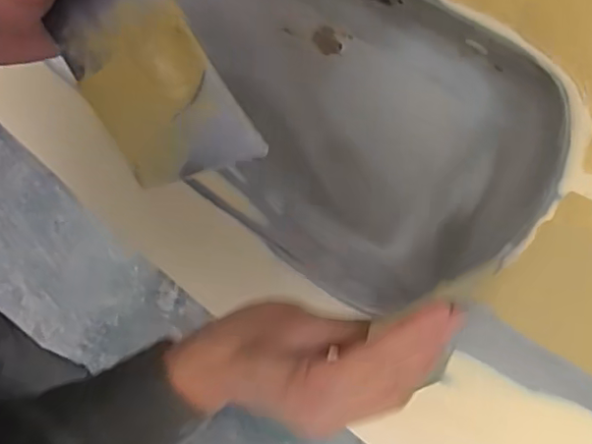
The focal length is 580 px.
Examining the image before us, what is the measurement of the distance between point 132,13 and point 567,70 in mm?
220

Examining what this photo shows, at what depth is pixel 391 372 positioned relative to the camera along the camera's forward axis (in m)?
0.305

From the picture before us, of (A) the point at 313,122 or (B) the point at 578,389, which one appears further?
(A) the point at 313,122

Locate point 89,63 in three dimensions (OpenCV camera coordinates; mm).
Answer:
(-109, -85, 324)

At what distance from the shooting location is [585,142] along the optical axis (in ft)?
0.905

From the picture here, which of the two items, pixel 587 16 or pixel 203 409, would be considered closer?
pixel 587 16

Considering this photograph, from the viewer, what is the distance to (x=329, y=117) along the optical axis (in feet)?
1.481

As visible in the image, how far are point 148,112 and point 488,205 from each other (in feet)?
0.755

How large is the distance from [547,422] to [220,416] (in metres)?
1.001

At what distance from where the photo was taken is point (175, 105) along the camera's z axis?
0.999 ft

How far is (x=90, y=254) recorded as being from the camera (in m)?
1.514

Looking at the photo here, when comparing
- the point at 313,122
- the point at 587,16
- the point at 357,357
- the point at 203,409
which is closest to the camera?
the point at 587,16

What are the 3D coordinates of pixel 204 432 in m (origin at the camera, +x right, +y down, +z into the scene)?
(-0.197, 0.463, 1.306)

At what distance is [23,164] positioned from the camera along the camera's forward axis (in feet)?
5.553

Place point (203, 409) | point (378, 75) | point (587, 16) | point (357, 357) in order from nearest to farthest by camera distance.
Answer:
point (587, 16) → point (357, 357) → point (203, 409) → point (378, 75)

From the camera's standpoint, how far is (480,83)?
1.174 ft

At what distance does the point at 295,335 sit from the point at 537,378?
0.195 meters

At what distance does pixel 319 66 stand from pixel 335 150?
67 mm

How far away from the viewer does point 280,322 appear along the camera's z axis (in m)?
0.322

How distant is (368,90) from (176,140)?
0.557 feet

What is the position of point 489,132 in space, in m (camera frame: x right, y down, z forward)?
(0.128, -0.060, 0.369)

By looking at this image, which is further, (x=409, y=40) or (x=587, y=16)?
(x=409, y=40)

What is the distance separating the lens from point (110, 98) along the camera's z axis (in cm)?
32.1
